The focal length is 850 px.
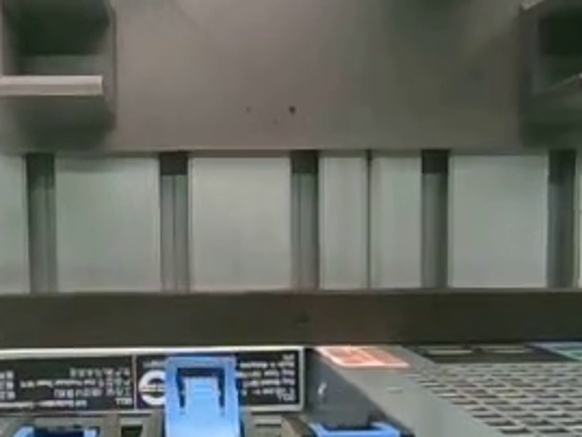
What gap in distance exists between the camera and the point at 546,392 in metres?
0.170

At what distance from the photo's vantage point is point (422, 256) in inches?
10.54

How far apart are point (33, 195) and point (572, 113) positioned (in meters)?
0.161

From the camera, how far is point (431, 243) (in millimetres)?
268

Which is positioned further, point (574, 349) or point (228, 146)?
point (228, 146)

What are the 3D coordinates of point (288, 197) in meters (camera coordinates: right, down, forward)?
(-0.001, -0.006, 0.264)

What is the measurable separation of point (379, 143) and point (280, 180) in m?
0.032

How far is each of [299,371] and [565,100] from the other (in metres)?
0.105

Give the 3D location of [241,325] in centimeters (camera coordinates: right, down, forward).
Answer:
(-1.4, 3.1, 24.1)

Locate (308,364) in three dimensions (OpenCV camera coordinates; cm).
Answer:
(0.5, 4.1, 24.0)

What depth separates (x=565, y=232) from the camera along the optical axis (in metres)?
0.274

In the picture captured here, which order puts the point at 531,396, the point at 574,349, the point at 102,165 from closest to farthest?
1. the point at 531,396
2. the point at 574,349
3. the point at 102,165

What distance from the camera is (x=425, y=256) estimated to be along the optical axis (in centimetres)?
26.8

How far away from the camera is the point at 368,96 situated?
0.264 metres

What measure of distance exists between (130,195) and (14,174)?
0.117 feet

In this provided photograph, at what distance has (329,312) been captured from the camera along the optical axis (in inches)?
9.61

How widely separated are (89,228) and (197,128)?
4.4cm

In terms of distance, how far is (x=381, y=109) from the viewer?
0.868 ft

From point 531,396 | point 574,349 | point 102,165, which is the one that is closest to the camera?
point 531,396

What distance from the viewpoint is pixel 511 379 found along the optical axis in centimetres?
18.4

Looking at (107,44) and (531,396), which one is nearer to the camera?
(531,396)

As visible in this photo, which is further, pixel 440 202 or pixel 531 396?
pixel 440 202

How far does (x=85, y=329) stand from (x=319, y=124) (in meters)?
0.092
